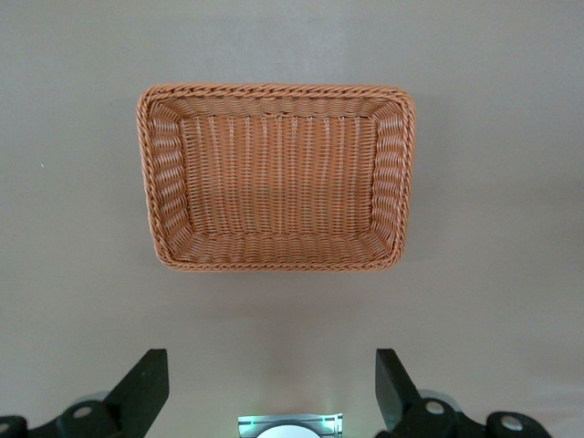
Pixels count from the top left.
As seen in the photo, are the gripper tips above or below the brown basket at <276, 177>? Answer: below
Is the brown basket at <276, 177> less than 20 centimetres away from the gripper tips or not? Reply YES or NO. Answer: NO
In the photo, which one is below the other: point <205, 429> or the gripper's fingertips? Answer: point <205, 429>
